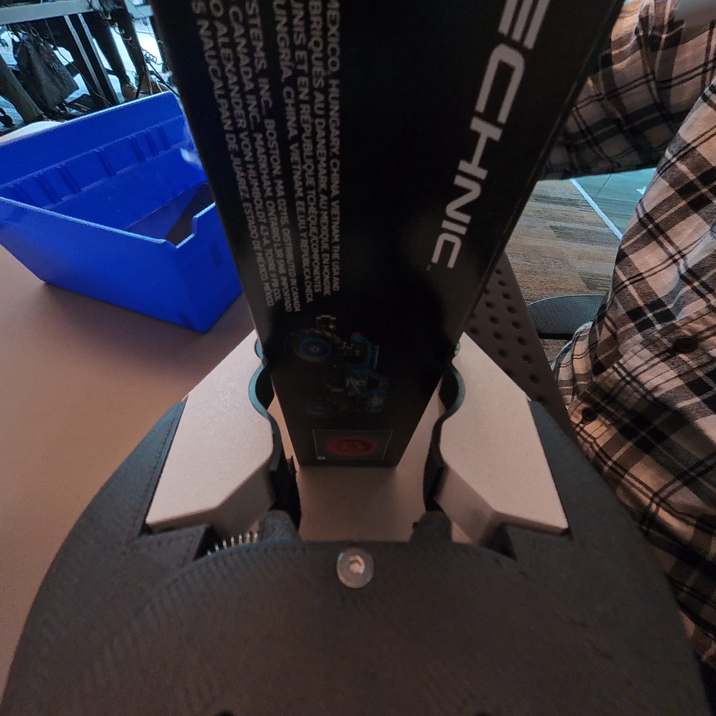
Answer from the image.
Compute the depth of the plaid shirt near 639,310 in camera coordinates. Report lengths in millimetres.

254 millimetres.

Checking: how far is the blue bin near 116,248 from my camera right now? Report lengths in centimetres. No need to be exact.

21 centimetres.

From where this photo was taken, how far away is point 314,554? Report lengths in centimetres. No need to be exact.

5 centimetres.

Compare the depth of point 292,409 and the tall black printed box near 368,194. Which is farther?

Point 292,409.

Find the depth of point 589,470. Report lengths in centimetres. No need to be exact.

7 centimetres.

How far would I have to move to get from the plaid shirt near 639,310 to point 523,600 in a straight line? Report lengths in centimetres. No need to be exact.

31 centimetres.

